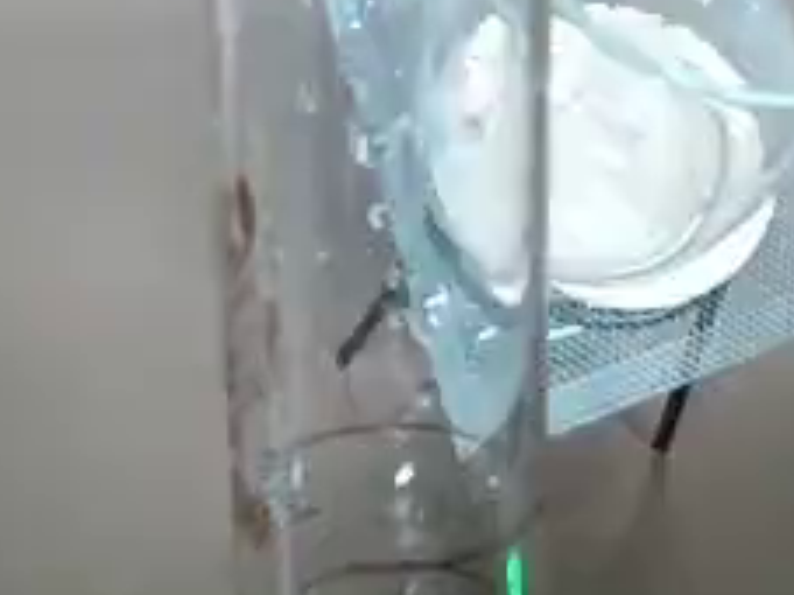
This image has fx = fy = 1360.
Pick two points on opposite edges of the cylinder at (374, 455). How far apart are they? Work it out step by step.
Real size: about 2.9 cm
Opposite edges: (232, 455), (536, 455)
Size in the image = 536 - 232 = 304 px
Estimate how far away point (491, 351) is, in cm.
12.4
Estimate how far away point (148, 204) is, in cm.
45.6
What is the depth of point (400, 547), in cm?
12.8
